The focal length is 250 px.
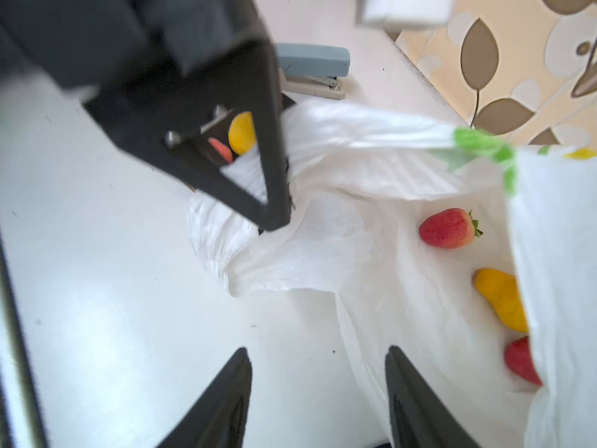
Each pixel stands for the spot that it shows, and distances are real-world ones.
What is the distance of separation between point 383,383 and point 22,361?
0.322 meters

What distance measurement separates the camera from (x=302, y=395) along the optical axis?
0.250 m

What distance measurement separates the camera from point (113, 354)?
0.782 ft

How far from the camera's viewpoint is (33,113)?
1.037ft

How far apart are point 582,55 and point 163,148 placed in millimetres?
593

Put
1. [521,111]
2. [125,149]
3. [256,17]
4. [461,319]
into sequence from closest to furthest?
[256,17]
[125,149]
[461,319]
[521,111]

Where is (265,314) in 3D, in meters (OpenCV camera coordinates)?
(-0.033, 0.090, 0.274)

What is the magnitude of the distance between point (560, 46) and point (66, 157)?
0.712m

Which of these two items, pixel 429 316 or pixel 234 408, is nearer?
pixel 234 408

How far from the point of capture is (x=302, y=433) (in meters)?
0.238

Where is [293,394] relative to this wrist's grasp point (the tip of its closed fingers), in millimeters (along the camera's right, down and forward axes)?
(-10, 107, 154)

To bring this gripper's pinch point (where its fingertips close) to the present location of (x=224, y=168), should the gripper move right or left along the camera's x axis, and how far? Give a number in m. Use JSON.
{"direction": "left", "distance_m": 0.042}

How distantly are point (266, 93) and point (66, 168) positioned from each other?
0.319m

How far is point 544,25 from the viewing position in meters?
0.371

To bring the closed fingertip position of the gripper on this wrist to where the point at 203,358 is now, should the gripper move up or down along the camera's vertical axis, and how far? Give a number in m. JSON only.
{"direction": "down", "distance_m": 0.071}

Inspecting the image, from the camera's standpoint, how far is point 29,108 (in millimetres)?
317

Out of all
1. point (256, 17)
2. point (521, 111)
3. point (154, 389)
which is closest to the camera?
point (256, 17)

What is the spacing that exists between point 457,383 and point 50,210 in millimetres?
474

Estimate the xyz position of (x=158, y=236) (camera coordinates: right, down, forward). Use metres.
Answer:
(-0.150, 0.012, 0.286)

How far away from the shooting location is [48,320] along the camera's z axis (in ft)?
0.788

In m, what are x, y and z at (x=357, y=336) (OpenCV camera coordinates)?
(0.068, 0.119, 0.282)

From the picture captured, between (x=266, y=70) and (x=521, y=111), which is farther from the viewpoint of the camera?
(x=521, y=111)

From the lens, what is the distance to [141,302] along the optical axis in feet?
0.847

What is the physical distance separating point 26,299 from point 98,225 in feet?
0.255

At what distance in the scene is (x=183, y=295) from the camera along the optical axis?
26.7 cm

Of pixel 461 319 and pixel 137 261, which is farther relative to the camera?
pixel 461 319

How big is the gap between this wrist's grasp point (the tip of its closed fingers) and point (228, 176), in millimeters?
87
